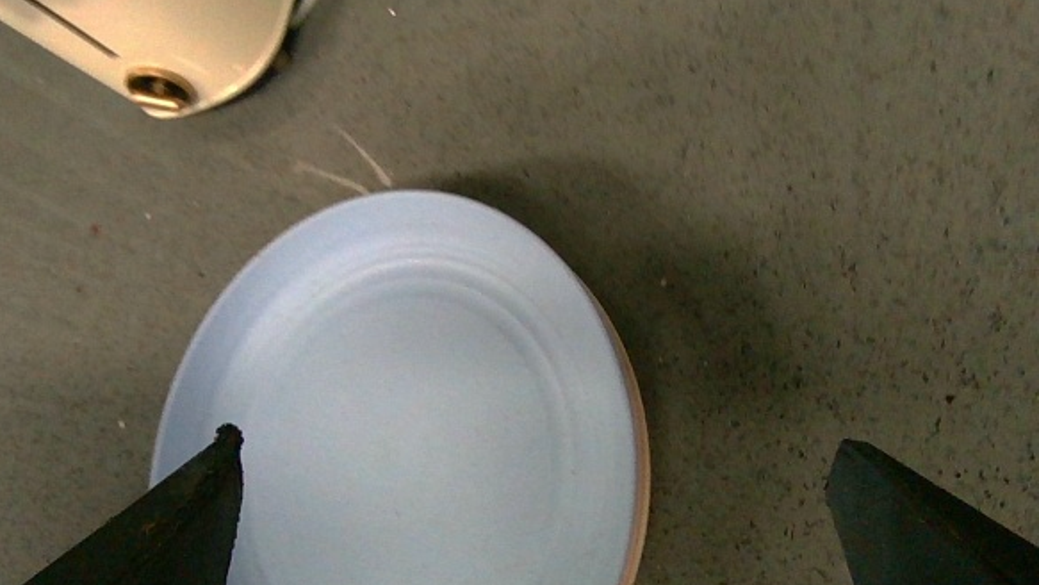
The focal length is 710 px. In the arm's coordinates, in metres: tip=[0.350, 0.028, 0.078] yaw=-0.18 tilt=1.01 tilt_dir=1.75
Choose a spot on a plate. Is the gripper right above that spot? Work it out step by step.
Plate: at (423, 380)
Where the gripper would land: (733, 539)
Gap right in the image ≈ -0.112 m
Gap up in the image ≈ 0.064 m
Image right, in the arm's axes = (cos(yaw), sin(yaw)) = (cos(-0.18), sin(-0.18)) = (0.984, -0.179)
Image up, in the arm's axes = (-sin(yaw), cos(yaw)) = (0.179, 0.984)
Move = gap right × image right + gap up × image up = -0.112 × (0.984, -0.179) + 0.064 × (0.179, 0.984) = (-0.099, 0.083) m
New position = tip + move = (0.350, 0.028) + (-0.099, 0.083) = (0.251, 0.111) m
Length of the move = √((-0.099)² + 0.083²) = 0.129 m
Lined up (within 0.02 m)? 0.129 ≥ 0.02, so no
